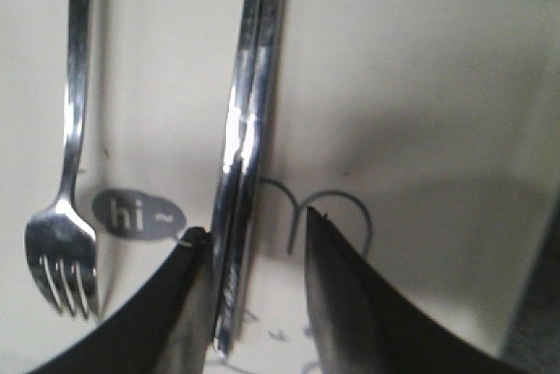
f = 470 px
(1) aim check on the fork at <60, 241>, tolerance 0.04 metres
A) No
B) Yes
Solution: A
